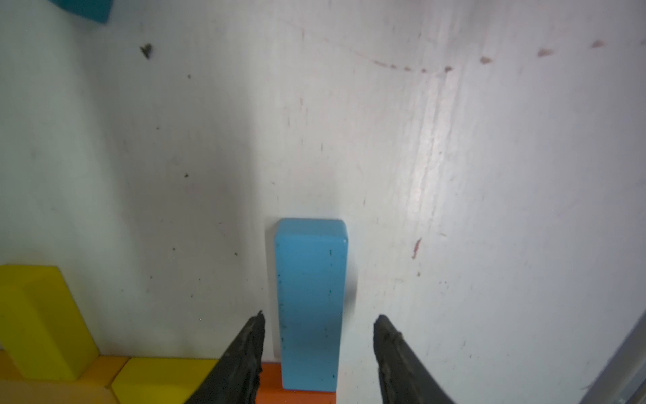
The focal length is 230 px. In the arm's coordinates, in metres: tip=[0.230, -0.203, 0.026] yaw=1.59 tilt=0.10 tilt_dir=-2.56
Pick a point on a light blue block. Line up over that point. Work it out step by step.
Light blue block: at (311, 304)
Spot straight below the gripper: (320, 315)
Gap right in the picture ≈ -0.004 m
Gap up in the picture ≈ 0.006 m
Picture right, in the arm's axes = (cos(yaw), sin(yaw)) = (cos(1.59), sin(1.59)) = (-0.019, 1.000)
Picture up, in the arm's axes = (-sin(yaw), cos(yaw)) = (-1.000, -0.019)
Move = gap right × picture right + gap up × picture up = -0.004 × (-0.019, 1.000) + 0.006 × (-1.000, -0.019) = (-0.006, -0.004) m
New position = tip + move = (0.230, -0.203) + (-0.006, -0.004) = (0.224, -0.207) m
Distance to move = √((-0.006)² + (-0.004)²) = 0.007 m
Already lined up (within 0.02 m)? 0.007 < 0.02, so yes
